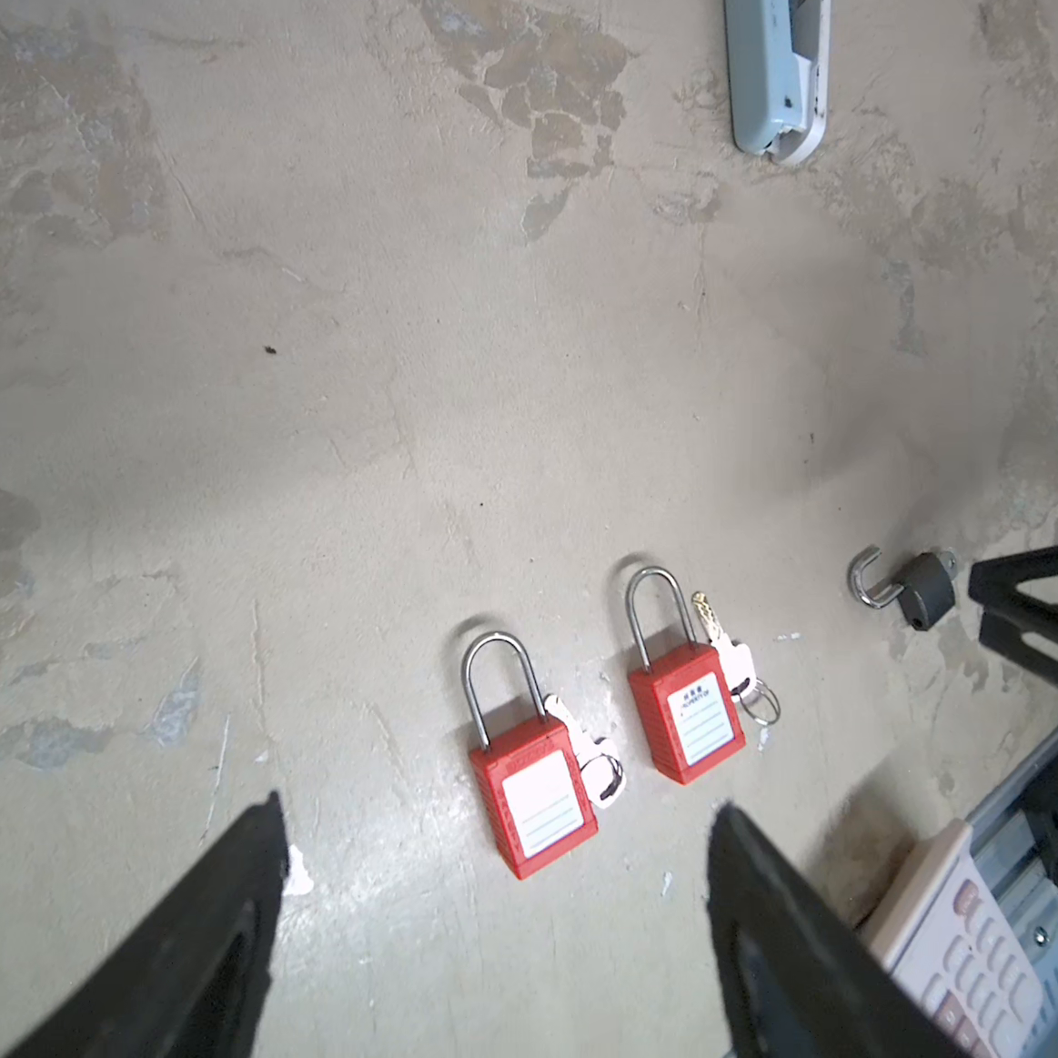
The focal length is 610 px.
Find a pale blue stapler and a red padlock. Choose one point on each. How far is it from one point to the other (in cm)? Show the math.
Pale blue stapler: pixel (777, 2), depth: about 31.0 cm
Red padlock: pixel (528, 768), depth: about 24.0 cm
Gap in the image plane: about 35.9 cm
Depth gap = 31.0 - 24.0 = 7.0 cm
Distance = sqrt(gap in the image plane^2 + depth gap^2) = sqrt(35.9^2 + 7.0^2) = 36.6 cm
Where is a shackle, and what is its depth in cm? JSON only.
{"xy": [498, 635], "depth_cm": 25.4}
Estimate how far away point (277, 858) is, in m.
0.089
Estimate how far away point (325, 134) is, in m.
0.254
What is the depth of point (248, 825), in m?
0.087
